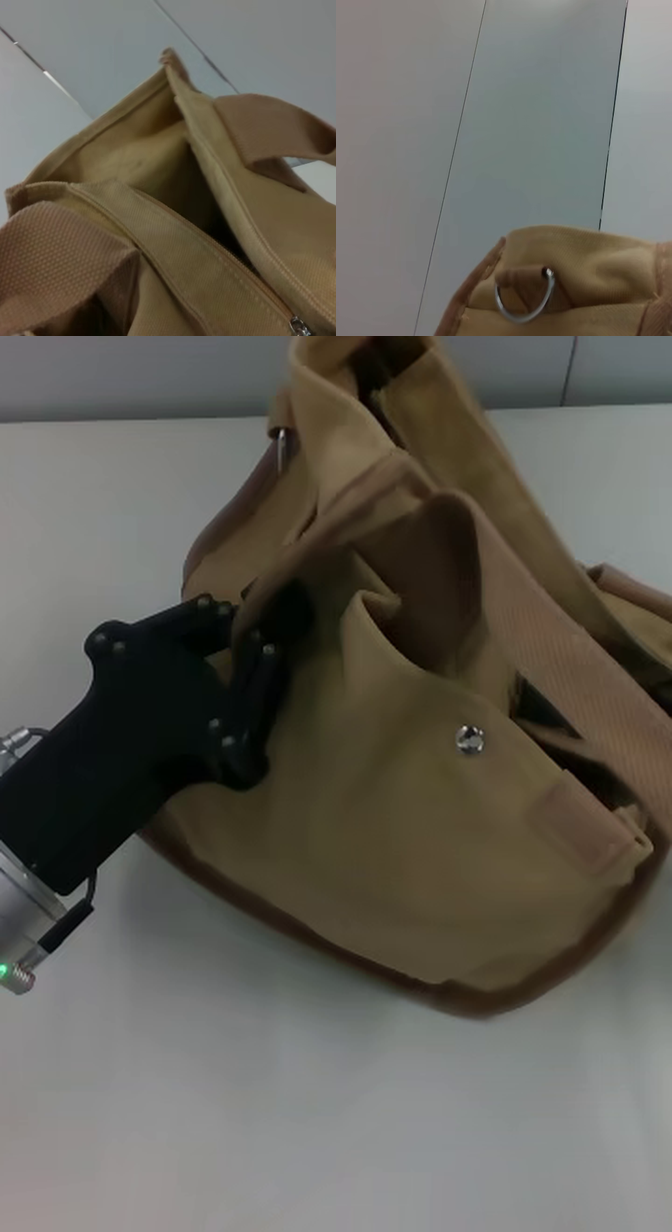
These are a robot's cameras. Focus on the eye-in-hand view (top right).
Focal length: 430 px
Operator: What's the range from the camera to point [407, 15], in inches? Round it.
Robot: I'd estimate 21 inches.
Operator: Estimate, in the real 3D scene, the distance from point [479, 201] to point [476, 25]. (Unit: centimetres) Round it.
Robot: It's about 25 centimetres.
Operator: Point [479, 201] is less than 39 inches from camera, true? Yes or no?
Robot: yes
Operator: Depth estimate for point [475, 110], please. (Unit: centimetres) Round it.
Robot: 59 centimetres, roughly.
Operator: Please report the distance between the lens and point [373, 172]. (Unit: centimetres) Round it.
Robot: The camera is 49 centimetres from point [373, 172].
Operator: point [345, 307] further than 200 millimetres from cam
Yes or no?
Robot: yes
